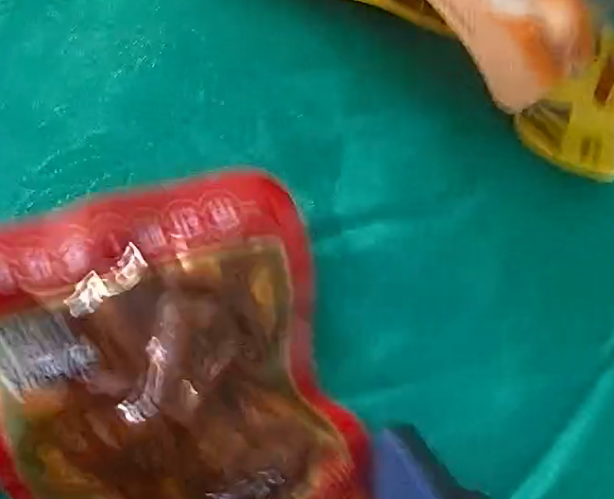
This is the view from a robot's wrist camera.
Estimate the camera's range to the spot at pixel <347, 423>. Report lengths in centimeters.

The spot at pixel <347, 423> sits about 10.1 centimeters away.

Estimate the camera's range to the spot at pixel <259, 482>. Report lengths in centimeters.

The spot at pixel <259, 482> sits about 8.9 centimeters away.

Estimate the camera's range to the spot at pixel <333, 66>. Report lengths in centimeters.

The spot at pixel <333, 66> sits about 12.3 centimeters away.

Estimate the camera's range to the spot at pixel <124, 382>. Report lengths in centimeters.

The spot at pixel <124, 382> sits about 8.3 centimeters away.

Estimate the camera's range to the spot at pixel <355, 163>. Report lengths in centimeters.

The spot at pixel <355, 163> sits about 11.9 centimeters away.

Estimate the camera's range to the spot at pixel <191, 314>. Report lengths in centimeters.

The spot at pixel <191, 314> sits about 8.8 centimeters away.

